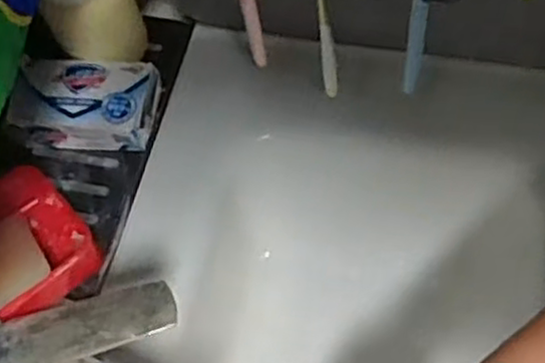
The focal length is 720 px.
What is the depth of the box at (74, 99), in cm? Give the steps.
Opposite edges: (8, 102), (157, 109)
Physical size ≈ 11.0 cm
Size in pixels = √((157 − 8)² + (109 − 102)²) = 149 px
Distance from the camera = focal length × physical size / size in pixels = 720 × 11.0 / 149 = 53.2 cm
